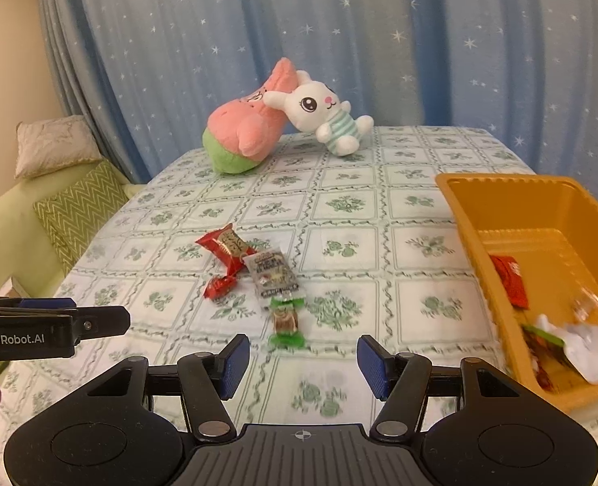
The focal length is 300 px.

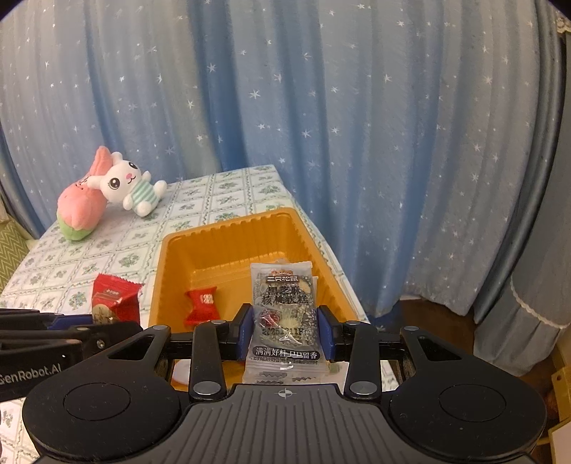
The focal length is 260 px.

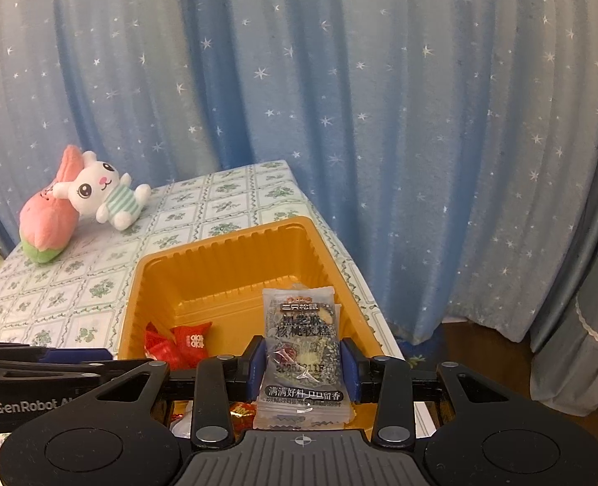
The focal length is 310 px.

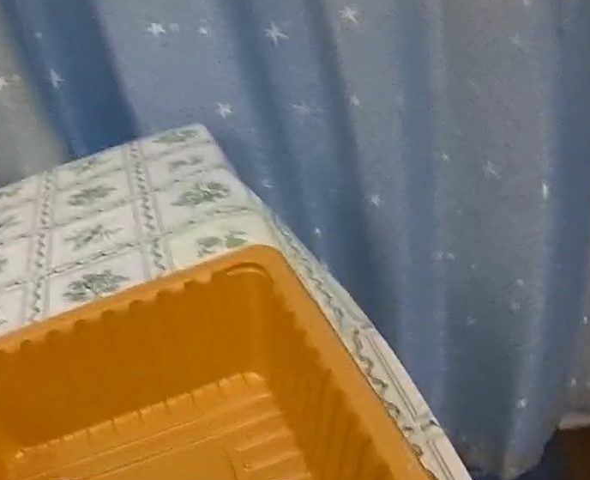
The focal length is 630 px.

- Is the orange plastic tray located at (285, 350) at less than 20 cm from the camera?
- No.
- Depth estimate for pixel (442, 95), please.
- The scene depth at pixel (442, 95) is 74.8 cm.
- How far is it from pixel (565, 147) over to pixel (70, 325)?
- Pixel (565, 147) and pixel (70, 325) are 65.6 cm apart.
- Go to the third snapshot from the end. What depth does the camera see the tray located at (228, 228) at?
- The tray located at (228, 228) is at a depth of 40.3 cm.
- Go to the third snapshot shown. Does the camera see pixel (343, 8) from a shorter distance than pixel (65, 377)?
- No.
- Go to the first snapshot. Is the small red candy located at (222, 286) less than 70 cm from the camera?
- Yes.
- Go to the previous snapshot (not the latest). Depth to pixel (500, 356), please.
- Looking through the camera, pixel (500, 356) is about 97.9 cm away.
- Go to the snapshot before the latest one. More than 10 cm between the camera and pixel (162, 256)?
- Yes.
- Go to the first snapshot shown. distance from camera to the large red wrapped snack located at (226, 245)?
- The distance from the camera to the large red wrapped snack located at (226, 245) comes out to 32.3 cm.
